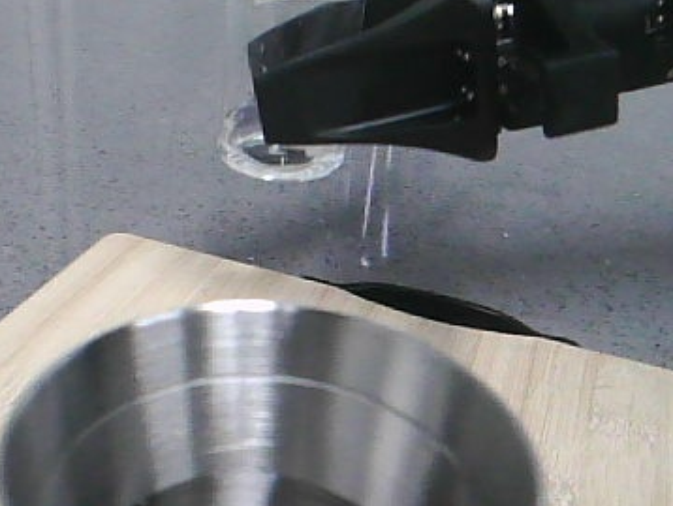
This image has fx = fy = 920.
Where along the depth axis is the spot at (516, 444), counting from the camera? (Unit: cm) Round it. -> Around 11 centimetres.
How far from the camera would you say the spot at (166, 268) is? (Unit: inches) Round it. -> Around 14 inches.
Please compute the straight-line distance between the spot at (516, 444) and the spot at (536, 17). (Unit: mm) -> Around 198 millimetres.
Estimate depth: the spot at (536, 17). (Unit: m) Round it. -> Around 0.28 metres.
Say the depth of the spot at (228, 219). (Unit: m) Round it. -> Around 0.45 metres.
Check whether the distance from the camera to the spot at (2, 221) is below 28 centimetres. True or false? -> False.
